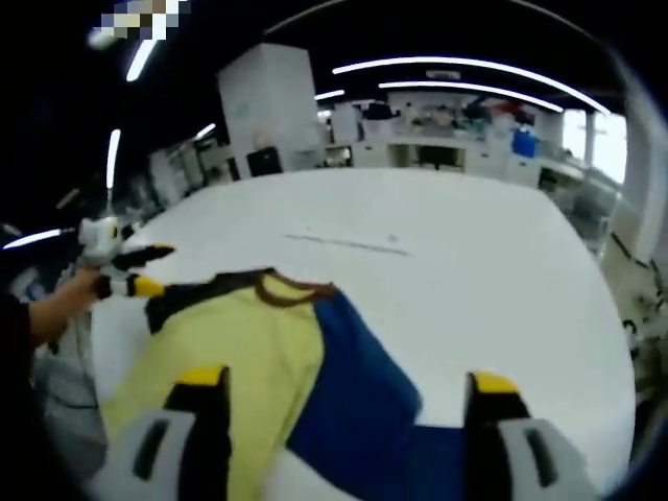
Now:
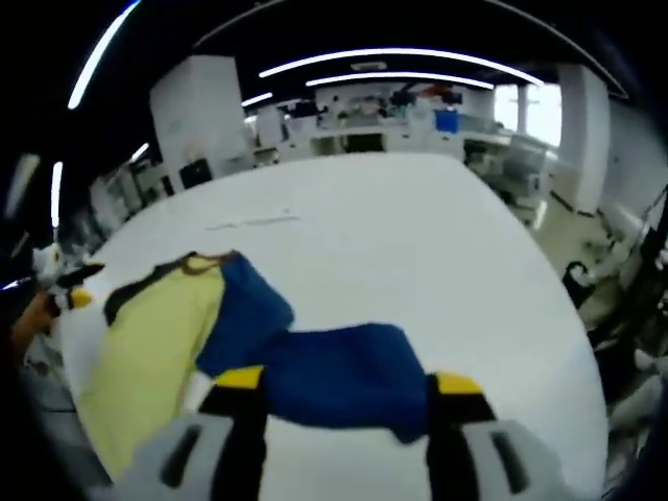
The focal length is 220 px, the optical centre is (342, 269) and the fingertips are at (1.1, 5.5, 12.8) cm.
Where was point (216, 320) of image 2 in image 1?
[313, 390]
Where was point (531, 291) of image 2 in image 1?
out of view
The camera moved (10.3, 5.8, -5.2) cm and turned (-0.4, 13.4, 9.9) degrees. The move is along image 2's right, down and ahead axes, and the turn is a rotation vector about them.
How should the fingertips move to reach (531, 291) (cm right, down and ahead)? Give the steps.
Same point in image 1: out of view, so can't triangulate
Estimated depth ≈ 18.2 cm
Right of the camera ≈ 21.6 cm
Down from the camera ≈ 2.6 cm
From the fingertips = (right, down, depth) - fingertips = (21.6, 2.6, 18.2) - (1.1, 5.5, 12.8) = (20.5, -2.9, 5.4) cm
If I closed now, would that point be between the fingertips? no
